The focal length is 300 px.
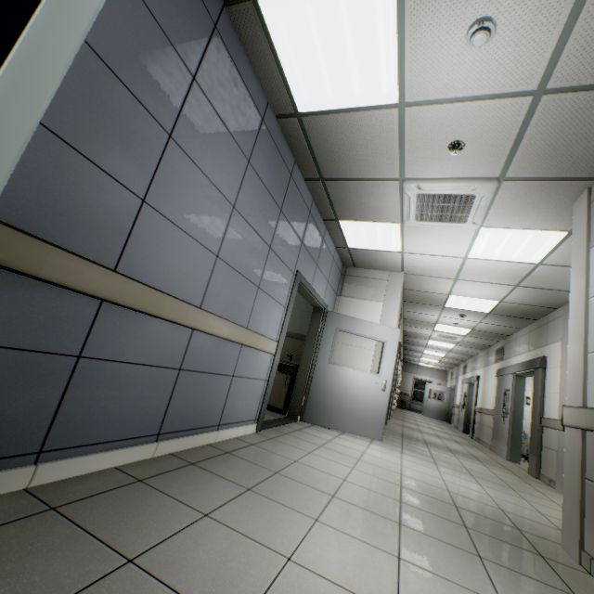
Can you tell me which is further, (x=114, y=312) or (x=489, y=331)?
(x=489, y=331)

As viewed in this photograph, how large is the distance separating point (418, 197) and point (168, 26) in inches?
117

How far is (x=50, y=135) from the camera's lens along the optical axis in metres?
1.35

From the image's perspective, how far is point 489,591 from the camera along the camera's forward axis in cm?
158

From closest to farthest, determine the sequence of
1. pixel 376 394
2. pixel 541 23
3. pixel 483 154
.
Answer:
pixel 541 23 → pixel 483 154 → pixel 376 394

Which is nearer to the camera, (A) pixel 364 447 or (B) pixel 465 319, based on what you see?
(A) pixel 364 447

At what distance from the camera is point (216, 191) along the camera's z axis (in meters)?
2.44

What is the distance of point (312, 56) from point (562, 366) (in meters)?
6.46

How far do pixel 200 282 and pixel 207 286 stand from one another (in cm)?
10

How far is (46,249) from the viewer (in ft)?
4.44

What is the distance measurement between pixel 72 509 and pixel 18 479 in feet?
1.02

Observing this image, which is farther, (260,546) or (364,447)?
(364,447)

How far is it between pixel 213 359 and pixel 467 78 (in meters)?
3.10

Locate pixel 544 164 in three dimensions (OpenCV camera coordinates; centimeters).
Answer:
(237, -127, 285)

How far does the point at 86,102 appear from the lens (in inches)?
57.9

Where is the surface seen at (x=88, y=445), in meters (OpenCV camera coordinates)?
(-1.22, 0.87, 1.74)

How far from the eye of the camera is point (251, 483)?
2180 mm

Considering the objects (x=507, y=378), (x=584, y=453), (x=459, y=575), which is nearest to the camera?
(x=459, y=575)

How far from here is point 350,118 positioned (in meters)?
2.88

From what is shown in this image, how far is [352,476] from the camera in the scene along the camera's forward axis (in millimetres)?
2932

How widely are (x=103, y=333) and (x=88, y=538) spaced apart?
966mm

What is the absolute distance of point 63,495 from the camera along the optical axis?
57.9 inches

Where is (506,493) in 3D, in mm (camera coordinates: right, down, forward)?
(2736, 2566, 3883)
